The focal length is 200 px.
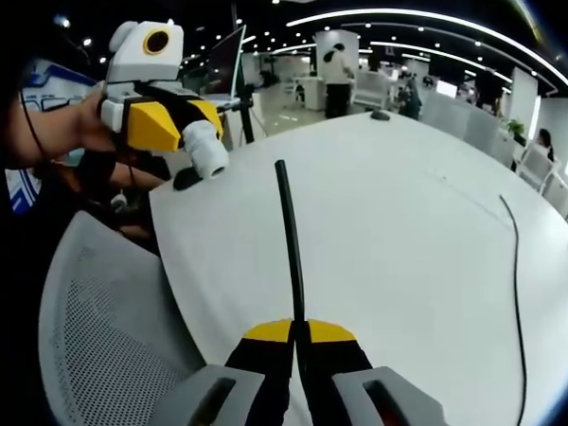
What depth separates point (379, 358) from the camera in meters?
0.151

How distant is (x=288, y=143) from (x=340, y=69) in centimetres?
303.0

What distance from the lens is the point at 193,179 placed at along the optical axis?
0.446 metres

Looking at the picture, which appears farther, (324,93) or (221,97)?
(324,93)

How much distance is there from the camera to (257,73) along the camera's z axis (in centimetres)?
468.7

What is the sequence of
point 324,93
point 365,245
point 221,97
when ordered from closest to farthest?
point 365,245
point 221,97
point 324,93

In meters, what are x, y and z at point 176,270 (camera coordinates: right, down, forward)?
(-0.164, 0.085, 0.264)

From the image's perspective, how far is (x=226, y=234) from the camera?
1.028 ft

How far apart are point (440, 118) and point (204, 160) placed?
1.168 m

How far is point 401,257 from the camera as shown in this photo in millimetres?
244

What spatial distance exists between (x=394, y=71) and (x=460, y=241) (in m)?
3.652

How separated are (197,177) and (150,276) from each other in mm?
274

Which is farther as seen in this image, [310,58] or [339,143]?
[310,58]

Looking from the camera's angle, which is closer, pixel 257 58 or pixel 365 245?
pixel 365 245

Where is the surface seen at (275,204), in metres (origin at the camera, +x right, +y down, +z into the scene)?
(-0.016, -0.014, 0.357)

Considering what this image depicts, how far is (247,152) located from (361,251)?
424 mm

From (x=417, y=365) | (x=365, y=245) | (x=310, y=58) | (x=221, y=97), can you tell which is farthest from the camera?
(x=310, y=58)

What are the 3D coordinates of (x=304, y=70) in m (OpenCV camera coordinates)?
(0.514, -3.955, 4.511)

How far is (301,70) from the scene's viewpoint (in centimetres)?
451.0

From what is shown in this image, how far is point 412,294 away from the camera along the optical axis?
199 millimetres

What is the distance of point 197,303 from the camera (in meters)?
0.222

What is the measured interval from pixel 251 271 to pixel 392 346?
0.653 ft

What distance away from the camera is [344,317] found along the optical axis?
0.195 meters
